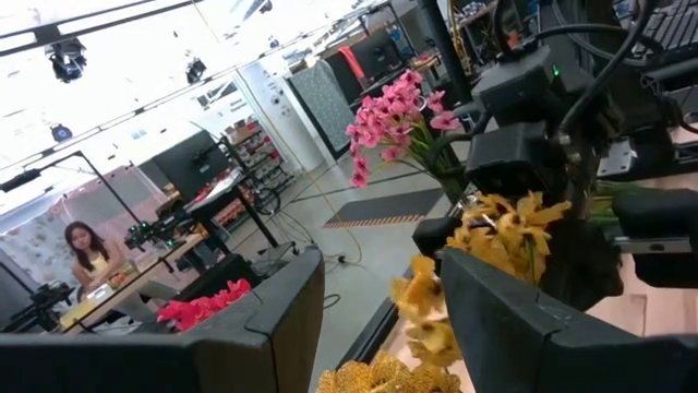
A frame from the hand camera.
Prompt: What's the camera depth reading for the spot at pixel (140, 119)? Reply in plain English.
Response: Maybe 421.5 cm.

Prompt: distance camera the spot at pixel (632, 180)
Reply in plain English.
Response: Roughly 63.1 cm from the viewpoint.

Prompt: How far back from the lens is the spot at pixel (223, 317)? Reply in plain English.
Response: 6.4 cm, roughly.

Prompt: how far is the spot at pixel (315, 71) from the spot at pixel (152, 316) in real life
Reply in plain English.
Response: ~452.3 cm

